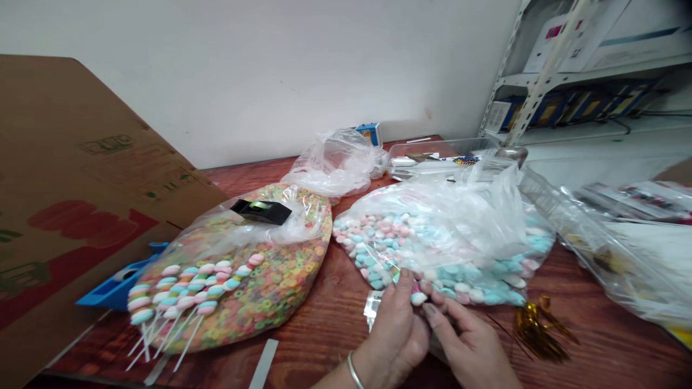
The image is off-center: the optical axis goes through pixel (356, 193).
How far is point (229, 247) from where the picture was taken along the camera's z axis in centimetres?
42.5

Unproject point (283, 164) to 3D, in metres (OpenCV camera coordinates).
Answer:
(-0.502, -0.267, 1.164)

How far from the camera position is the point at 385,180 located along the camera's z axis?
733 millimetres

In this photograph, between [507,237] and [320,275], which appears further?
[320,275]

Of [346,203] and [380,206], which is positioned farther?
[346,203]

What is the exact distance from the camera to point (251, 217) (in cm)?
48.9

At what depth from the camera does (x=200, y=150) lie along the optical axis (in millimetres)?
1127

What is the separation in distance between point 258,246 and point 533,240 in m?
0.61

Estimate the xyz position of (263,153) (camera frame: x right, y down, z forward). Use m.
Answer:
(-0.604, -0.347, 1.105)

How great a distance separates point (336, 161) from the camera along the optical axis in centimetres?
69.3

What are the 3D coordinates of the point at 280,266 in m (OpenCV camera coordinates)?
(-0.167, 0.212, 0.373)

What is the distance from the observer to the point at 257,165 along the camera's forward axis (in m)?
1.19

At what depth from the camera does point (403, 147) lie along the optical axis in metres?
0.80

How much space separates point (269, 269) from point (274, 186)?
0.36 m

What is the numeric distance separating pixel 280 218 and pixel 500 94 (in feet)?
3.99

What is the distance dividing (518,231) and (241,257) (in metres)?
0.59

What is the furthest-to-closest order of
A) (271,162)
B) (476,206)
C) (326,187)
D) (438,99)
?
1. (271,162)
2. (438,99)
3. (326,187)
4. (476,206)

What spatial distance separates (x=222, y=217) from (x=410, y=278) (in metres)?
0.58

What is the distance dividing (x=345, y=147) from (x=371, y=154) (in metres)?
0.10

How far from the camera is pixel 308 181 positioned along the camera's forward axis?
1.650 feet

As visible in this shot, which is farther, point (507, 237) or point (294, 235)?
point (294, 235)

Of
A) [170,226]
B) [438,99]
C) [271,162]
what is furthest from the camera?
[271,162]

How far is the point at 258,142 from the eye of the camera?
1051 millimetres
